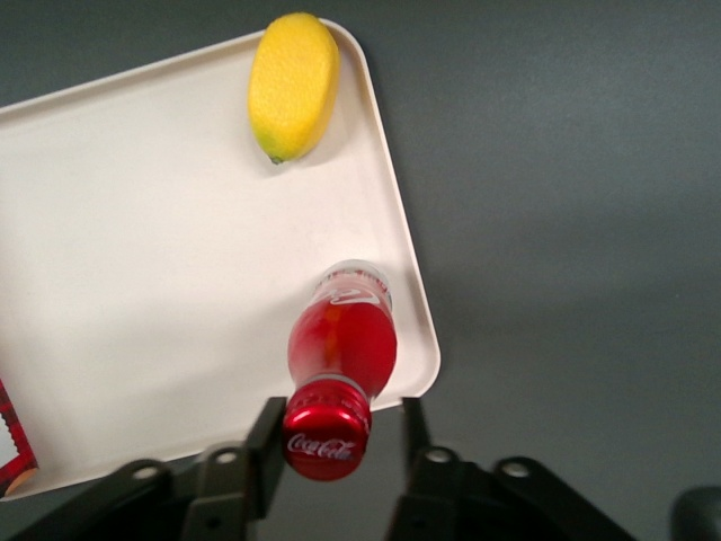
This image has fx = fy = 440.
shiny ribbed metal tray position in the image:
Shiny ribbed metal tray not visible
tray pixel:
(148, 225)
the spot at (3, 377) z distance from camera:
12.2 inches
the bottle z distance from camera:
7.1 inches
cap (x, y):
(327, 440)
